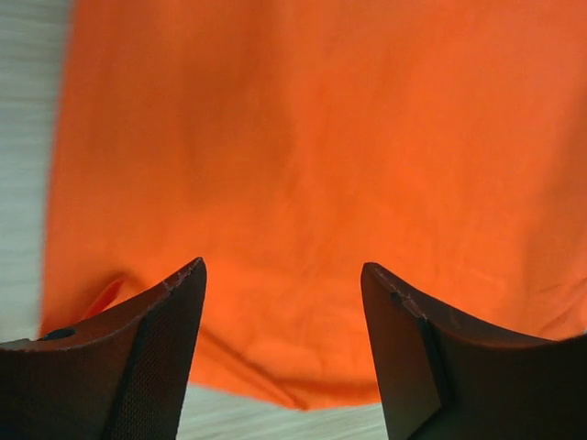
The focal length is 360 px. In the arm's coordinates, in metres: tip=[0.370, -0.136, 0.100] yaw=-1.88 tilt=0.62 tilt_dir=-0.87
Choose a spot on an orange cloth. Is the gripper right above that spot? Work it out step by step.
Orange cloth: pixel (290, 142)
Spot straight below the gripper: (238, 205)
Offset right in the image ~ 0.033 m
Offset up in the image ~ 0.037 m
Image right, in the arm's axes = (cos(yaw), sin(yaw)) = (cos(-1.88), sin(-1.88)) = (-0.304, -0.953)
Image up, in the arm's axes = (-sin(yaw), cos(yaw)) = (0.953, -0.304)
Move = offset right * image right + offset up * image up = 0.033 * (-0.304, -0.953) + 0.037 * (0.953, -0.304) = (0.025, -0.043) m
New position = tip + move = (0.370, -0.136) + (0.025, -0.043) = (0.395, -0.179) m
Distance to move = sqrt(0.025**2 + (-0.043)**2) = 0.050 m
Lined up (within 0.02 m)? 0.050 >= 0.02, so no
